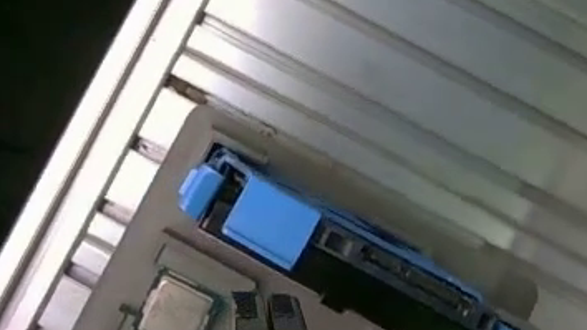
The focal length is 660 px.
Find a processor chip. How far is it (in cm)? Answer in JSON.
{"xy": [176, 312], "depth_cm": 34.7}
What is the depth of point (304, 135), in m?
0.373
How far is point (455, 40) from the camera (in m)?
0.375
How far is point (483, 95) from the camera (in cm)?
37.3
